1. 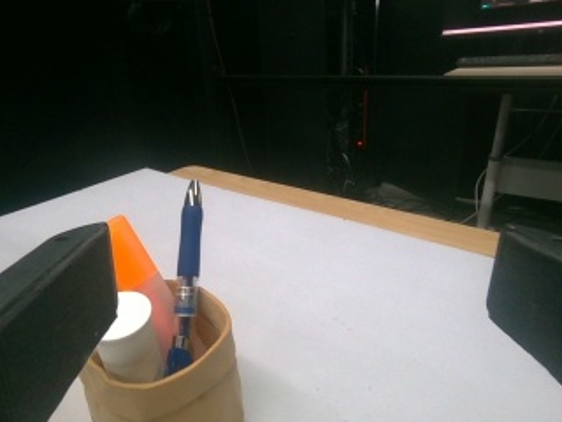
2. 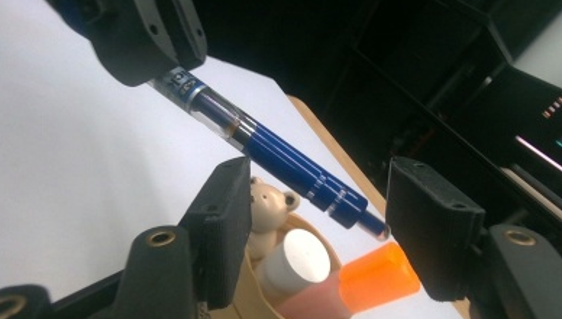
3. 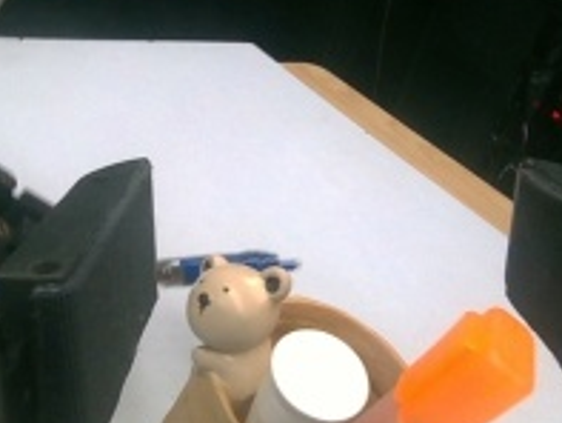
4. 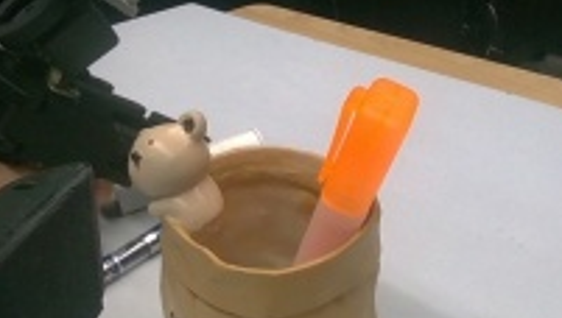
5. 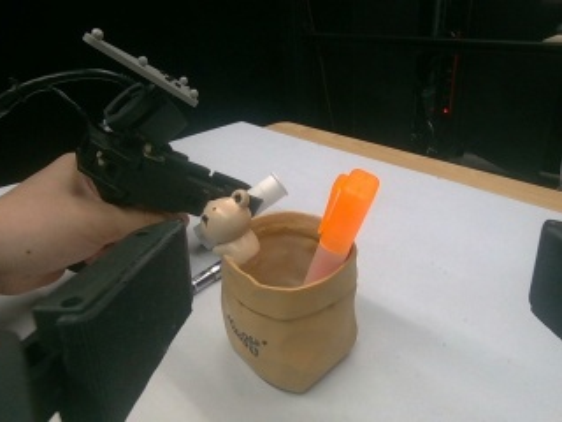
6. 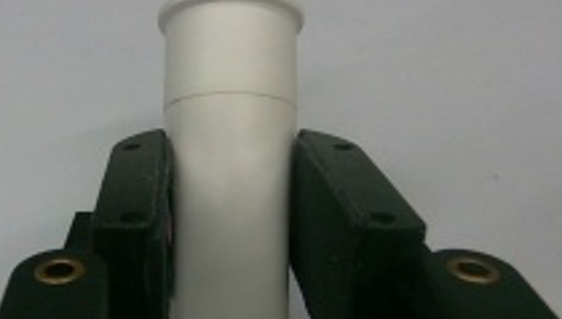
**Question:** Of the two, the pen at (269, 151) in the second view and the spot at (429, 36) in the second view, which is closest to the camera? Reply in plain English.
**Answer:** Of the pen at (269, 151) in the second view and the spot at (429, 36) in the second view, the camera is closer to the pen at (269, 151) in the second view.

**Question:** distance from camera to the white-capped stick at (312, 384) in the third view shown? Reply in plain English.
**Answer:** From the look of it, the white-capped stick at (312, 384) in the third view shown is 16.0 cm from the camera.

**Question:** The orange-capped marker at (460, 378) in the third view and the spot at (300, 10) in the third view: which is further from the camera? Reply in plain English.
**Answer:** From the camera's viewpoint, the farther of the orange-capped marker at (460, 378) in the third view and the spot at (300, 10) in the third view is the spot at (300, 10) in the third view.

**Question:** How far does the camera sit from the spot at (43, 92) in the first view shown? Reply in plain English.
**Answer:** The distance from the camera to the spot at (43, 92) in the first view shown is 98.3 cm.

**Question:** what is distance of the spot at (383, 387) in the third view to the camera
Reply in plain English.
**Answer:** Along the camera's viewing axis, the spot at (383, 387) in the third view is 21.2 cm out.

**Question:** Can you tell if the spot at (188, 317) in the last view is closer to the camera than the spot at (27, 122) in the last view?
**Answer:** yep

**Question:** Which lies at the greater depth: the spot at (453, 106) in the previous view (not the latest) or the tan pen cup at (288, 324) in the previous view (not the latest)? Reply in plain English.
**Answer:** Of the spot at (453, 106) in the previous view (not the latest) and the tan pen cup at (288, 324) in the previous view (not the latest), the camera is farther from the spot at (453, 106) in the previous view (not the latest).

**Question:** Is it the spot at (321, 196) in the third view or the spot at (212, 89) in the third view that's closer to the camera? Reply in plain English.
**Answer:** Between the spot at (321, 196) in the third view and the spot at (212, 89) in the third view, the one closer to the camera is the spot at (321, 196) in the third view.

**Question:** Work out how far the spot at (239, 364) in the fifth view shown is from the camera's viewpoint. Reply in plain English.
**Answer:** Measured from the camera, the spot at (239, 364) in the fifth view shown is 23.6 cm away.

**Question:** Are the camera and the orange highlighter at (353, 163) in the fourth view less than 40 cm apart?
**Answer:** yep

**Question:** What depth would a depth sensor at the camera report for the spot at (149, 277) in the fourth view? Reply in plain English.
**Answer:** The estimated depth of the spot at (149, 277) in the fourth view from the camera is 29.4 cm.

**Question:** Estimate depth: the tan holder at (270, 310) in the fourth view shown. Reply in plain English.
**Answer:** In camera coordinates, the tan holder at (270, 310) in the fourth view shown has a depth of 18.1 cm.

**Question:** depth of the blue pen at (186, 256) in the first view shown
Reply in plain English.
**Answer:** Looking through the camera, the blue pen at (186, 256) in the first view shown is about 19.8 cm away.

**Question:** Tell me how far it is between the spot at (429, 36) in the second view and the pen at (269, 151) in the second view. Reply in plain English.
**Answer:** Measured point to point, the spot at (429, 36) in the second view and the pen at (269, 151) in the second view are 145.7 cm apart.

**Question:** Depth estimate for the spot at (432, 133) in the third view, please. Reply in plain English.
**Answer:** The depth of the spot at (432, 133) in the third view is 157.2 cm.

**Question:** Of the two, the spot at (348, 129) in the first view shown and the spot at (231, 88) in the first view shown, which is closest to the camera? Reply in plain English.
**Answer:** Between the spot at (231, 88) in the first view shown and the spot at (348, 129) in the first view shown, the nearer to the camera turns out to be the spot at (231, 88) in the first view shown.

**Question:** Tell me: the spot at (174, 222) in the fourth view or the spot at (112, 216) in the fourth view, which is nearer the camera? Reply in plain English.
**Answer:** Of the spot at (174, 222) in the fourth view and the spot at (112, 216) in the fourth view, nearest the camera position is the spot at (174, 222) in the fourth view.

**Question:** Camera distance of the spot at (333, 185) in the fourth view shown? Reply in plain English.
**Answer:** Looking through the camera, the spot at (333, 185) in the fourth view shown is about 18.3 cm away.

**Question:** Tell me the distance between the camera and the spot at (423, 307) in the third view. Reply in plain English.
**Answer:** The camera is separated from the spot at (423, 307) in the third view by 36.6 cm.

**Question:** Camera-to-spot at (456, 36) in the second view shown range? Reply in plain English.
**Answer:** In camera coordinates, the spot at (456, 36) in the second view shown has a depth of 134.2 cm.

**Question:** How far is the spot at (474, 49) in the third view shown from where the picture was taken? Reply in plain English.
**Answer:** The distance from the camera to the spot at (474, 49) in the third view shown comes out to 146.4 cm.

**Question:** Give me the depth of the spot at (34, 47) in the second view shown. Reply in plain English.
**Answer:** The spot at (34, 47) in the second view shown appears at a camera distance of 31.3 cm.

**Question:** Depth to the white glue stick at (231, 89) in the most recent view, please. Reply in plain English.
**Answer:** From where the picture was taken, the white glue stick at (231, 89) in the most recent view is about 9.7 cm away.

